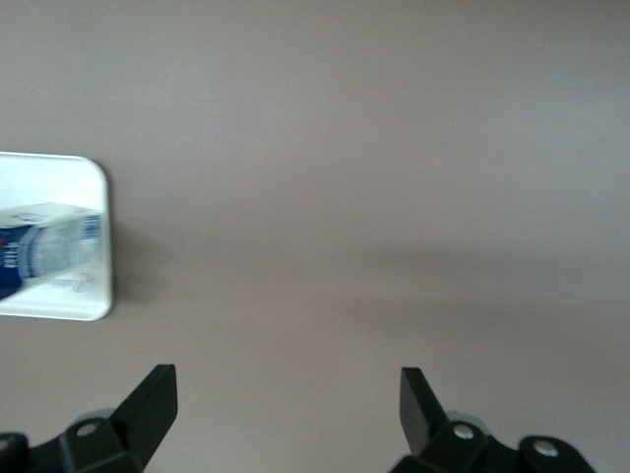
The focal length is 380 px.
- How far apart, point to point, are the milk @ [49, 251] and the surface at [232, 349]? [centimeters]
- Roughly 25.2 centimeters in a straight line.
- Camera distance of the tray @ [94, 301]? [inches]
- Approximately 20.2 inches.
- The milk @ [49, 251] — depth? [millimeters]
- Maybe 417 millimeters.
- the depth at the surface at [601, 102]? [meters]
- Depth: 0.450 meters.
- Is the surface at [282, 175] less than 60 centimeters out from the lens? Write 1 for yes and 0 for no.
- 1
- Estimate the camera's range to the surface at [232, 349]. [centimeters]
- Looks like 52.8 centimeters.
